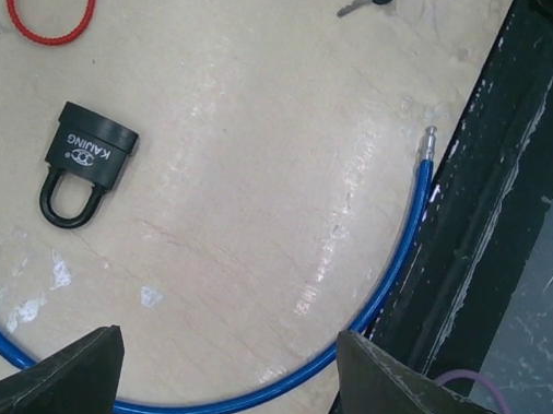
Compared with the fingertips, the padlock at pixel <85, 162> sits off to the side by 113 millimetres to the left.
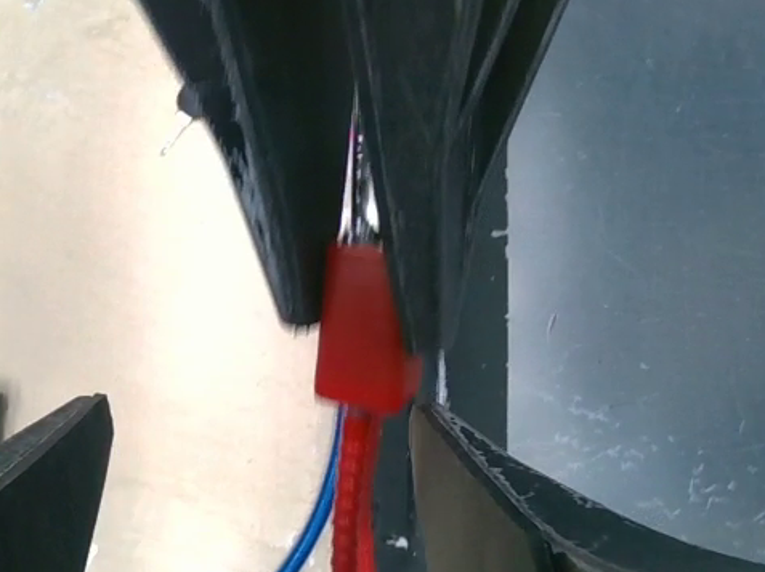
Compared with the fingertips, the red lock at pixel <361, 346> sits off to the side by 20 millimetres to the right.
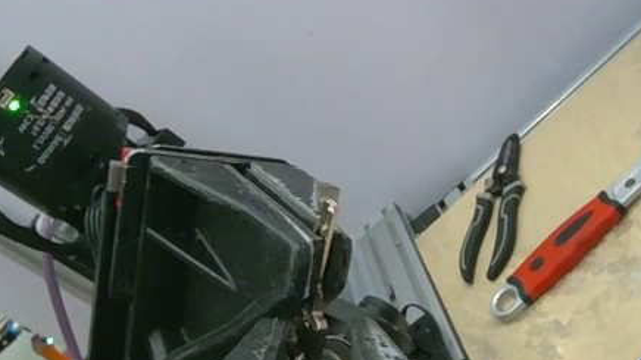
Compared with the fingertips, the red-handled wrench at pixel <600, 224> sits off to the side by 219 millimetres to the right.
